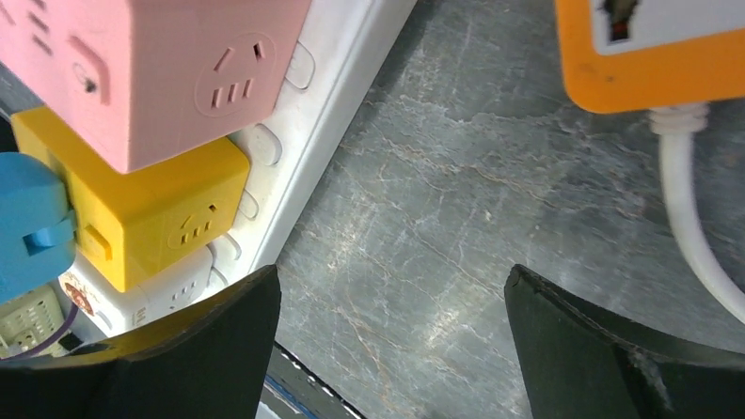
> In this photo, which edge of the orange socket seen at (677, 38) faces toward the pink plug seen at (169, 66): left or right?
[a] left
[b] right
[a] left
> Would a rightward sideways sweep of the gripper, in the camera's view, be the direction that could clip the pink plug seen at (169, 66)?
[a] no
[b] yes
[a] no
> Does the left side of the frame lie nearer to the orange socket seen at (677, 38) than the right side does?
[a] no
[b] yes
[a] no
